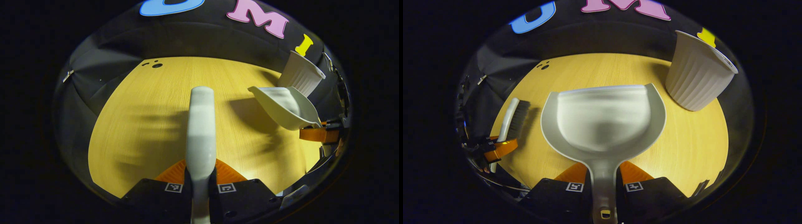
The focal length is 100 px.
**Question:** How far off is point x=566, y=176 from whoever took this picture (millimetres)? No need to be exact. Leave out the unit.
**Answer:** 84

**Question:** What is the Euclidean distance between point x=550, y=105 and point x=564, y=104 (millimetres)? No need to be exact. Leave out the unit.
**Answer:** 31

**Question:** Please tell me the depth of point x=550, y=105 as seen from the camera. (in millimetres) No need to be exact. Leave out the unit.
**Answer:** 175

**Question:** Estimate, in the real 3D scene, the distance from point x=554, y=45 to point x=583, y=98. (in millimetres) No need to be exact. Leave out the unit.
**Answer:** 516

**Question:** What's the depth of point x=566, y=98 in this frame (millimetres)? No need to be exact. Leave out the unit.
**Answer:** 197

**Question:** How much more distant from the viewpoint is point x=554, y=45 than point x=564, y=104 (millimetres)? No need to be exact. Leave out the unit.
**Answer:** 189

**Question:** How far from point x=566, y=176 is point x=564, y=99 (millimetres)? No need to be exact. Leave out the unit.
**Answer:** 164

